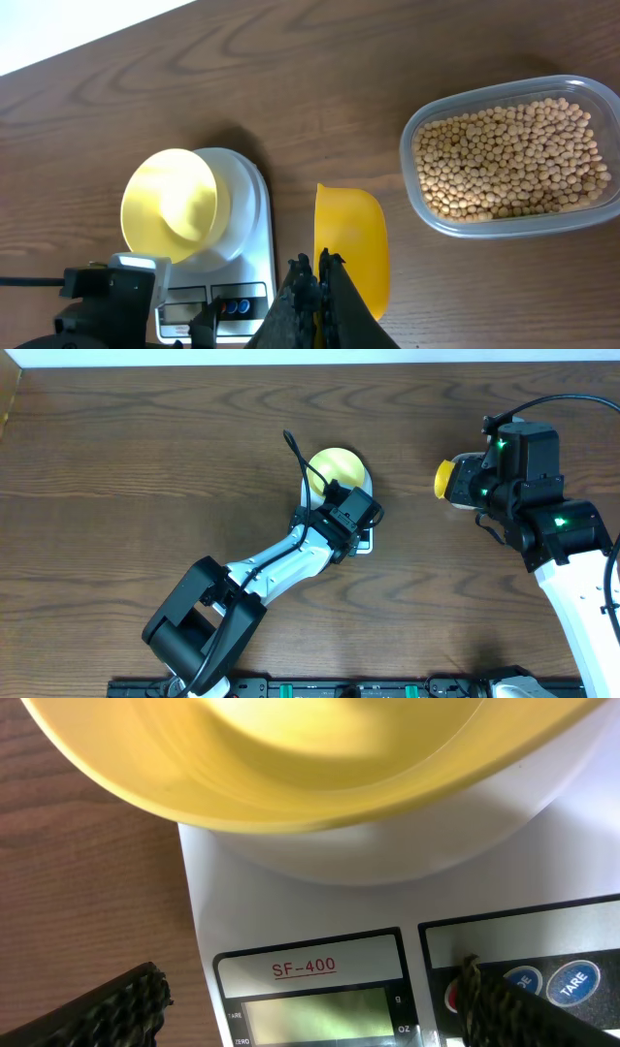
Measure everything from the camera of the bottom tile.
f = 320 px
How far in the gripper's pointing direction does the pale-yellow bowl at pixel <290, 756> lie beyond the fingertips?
24 millimeters
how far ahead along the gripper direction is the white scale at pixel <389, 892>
15 millimeters
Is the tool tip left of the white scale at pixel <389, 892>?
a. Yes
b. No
a.
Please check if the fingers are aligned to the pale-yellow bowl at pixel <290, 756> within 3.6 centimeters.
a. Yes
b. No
b.
